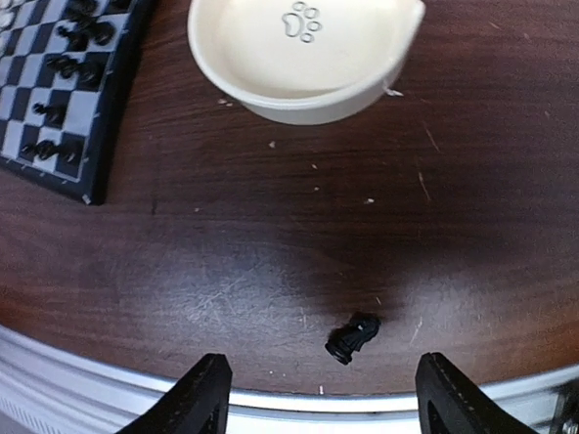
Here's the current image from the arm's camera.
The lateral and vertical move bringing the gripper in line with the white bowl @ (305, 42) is 0.01 m left and 0.10 m up.
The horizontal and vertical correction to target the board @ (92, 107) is 0.16 m left and 0.07 m up.
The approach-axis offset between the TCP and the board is 0.14 m.
